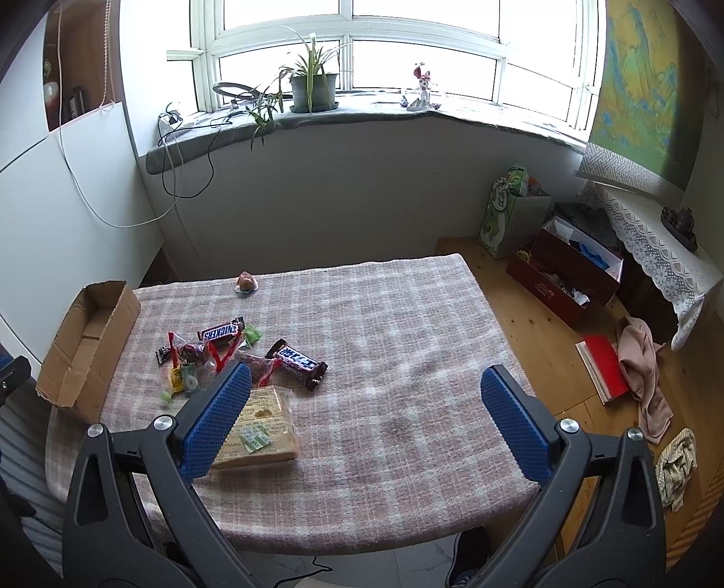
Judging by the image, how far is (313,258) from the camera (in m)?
0.916

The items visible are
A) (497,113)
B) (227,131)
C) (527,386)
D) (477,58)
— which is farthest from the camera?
(477,58)

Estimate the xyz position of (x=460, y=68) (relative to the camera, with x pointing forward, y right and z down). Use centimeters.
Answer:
(113.1, 54.1, -121.1)

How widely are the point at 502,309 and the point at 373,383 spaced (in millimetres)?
559

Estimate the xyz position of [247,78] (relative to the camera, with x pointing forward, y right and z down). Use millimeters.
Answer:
(1048, -597, -1072)

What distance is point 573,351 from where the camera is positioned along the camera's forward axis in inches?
23.98

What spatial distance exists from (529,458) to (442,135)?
2.663 ft

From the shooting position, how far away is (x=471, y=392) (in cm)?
30.9

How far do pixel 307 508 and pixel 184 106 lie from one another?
149.6 centimetres

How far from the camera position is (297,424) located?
0.286 metres

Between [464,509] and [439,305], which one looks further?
[439,305]

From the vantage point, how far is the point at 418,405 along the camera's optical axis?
301 millimetres

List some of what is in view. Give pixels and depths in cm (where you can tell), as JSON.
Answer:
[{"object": "small figurine", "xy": [422, 88], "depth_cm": 73.0}, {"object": "potted plant", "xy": [312, 83], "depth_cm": 59.2}, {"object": "windowsill", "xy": [362, 111], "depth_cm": 65.9}, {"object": "pink cloth", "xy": [643, 362]}, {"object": "red book", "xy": [604, 366]}, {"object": "wooden floor", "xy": [534, 325], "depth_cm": 68.1}]

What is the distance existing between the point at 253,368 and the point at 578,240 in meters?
0.976

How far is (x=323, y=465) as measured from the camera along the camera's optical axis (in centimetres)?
25.1

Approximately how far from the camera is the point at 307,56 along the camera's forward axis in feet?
1.904

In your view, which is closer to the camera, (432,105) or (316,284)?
(316,284)

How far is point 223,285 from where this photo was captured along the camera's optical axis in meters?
0.448
